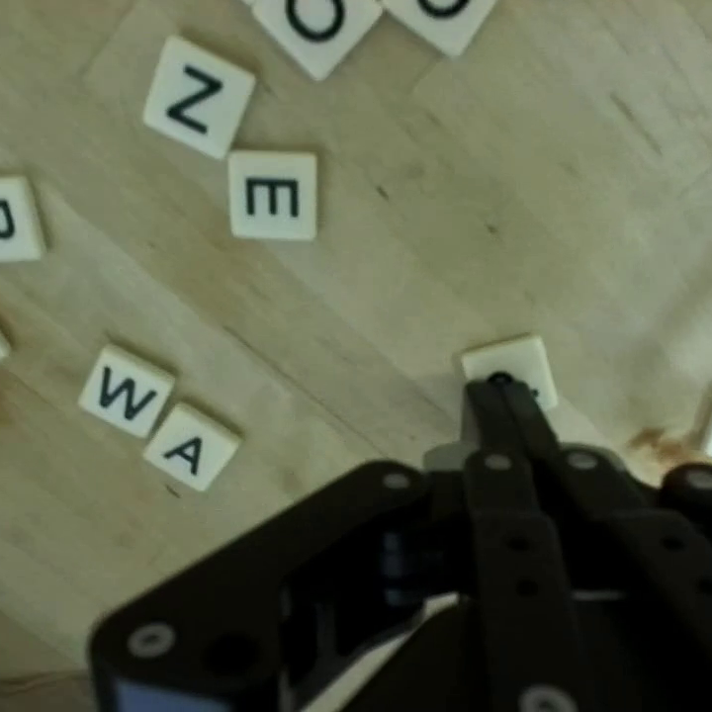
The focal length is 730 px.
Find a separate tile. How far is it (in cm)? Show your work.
Position in the image: (126, 392)
Edge pixels: (91, 374), (162, 409)
Size in pixels = √((162 - 91)² + (409 - 374)²) = 79 px
Real size ≈ 1.9 cm
Depth = focal length × real size / size in pixels = 730 × 1.9 / 79 = 17.6 cm
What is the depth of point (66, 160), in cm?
15.9
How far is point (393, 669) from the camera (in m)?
0.08
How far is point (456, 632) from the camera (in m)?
0.09
